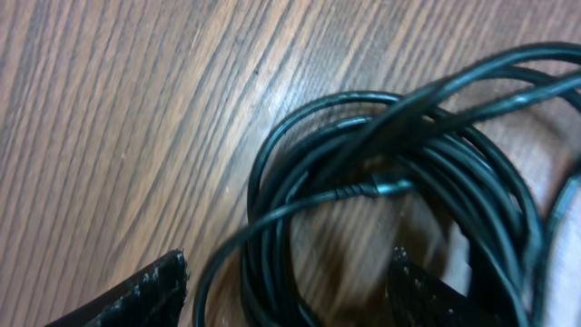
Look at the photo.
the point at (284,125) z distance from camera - 12.9 centimeters
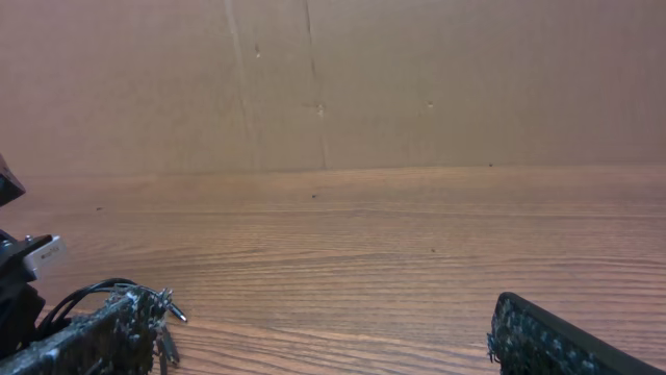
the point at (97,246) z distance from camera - 49.9 centimeters
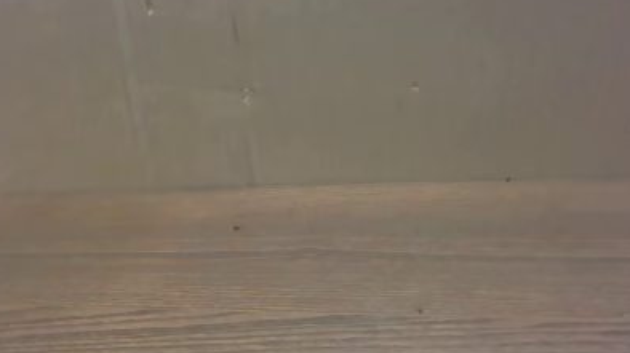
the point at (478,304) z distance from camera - 40.4 centimeters
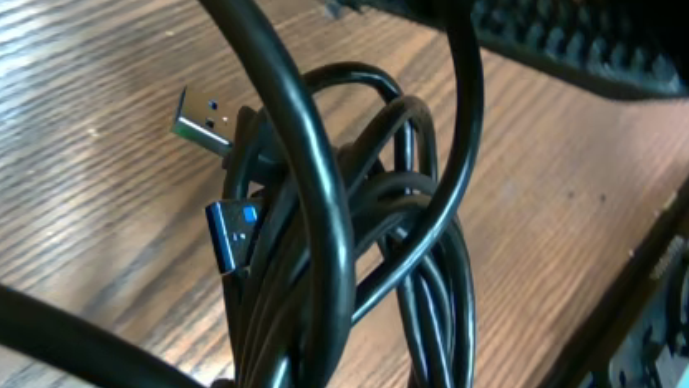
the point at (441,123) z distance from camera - 26.1 centimeters
